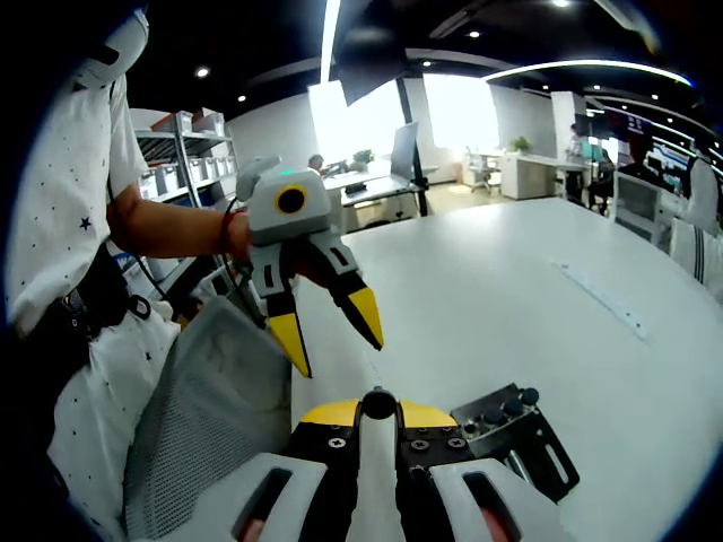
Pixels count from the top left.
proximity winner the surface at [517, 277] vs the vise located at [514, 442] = vise located at [514, 442]
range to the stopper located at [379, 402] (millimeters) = 116
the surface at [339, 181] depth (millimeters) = 2355
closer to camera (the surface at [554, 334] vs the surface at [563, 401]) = surface at [563, 401]
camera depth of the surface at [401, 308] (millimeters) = 425
